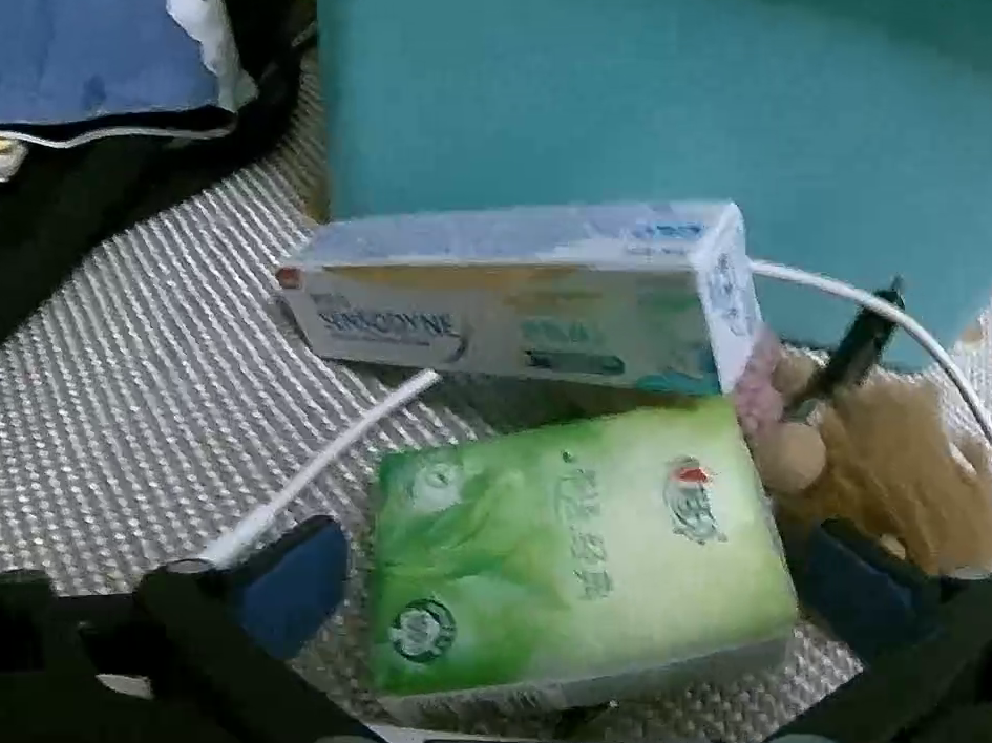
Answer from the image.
Q1. Taking the white rectangular cardboard toothpaste box @ (519, 304) as the starting point, is the green tissue pack up or down in the frame?
A1. down

Q2. Is the white rectangular cardboard toothpaste box @ (519, 304) too wide to fit in the gripper, which opens to 6 cm?
A2. No.

